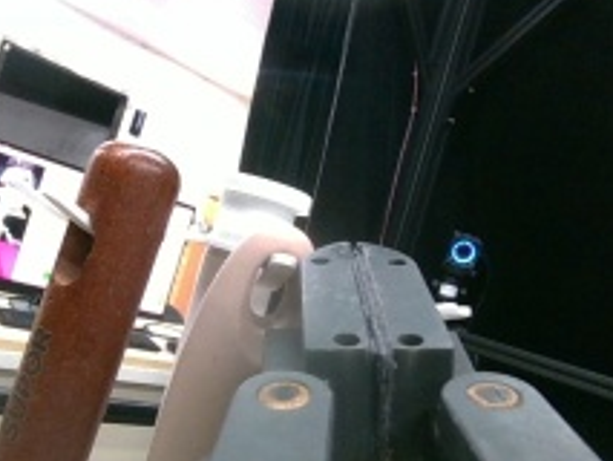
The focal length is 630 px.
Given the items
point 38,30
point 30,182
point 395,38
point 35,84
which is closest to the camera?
point 395,38

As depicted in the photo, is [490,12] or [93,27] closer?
[490,12]

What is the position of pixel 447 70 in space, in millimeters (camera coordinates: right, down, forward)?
(306, -347, 1376)

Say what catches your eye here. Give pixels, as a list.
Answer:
- brown handle (93, 301)
- pale handle (240, 329)

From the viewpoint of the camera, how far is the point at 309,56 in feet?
5.75

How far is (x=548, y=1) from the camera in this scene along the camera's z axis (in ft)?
4.26

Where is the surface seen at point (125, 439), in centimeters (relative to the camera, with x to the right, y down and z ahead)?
(-45.8, 52.7, 153.8)

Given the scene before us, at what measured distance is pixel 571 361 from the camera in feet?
3.90

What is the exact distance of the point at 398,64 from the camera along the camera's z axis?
1.39m

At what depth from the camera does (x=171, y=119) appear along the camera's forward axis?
4.27m

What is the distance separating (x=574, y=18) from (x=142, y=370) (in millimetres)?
1205

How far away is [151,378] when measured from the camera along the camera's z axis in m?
1.37

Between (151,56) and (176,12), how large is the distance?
371 millimetres

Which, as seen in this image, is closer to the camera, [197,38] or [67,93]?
[67,93]

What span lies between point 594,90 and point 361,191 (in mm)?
507

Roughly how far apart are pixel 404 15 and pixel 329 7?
393 mm

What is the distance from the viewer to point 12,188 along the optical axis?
59.99 inches

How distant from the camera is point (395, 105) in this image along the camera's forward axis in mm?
1398
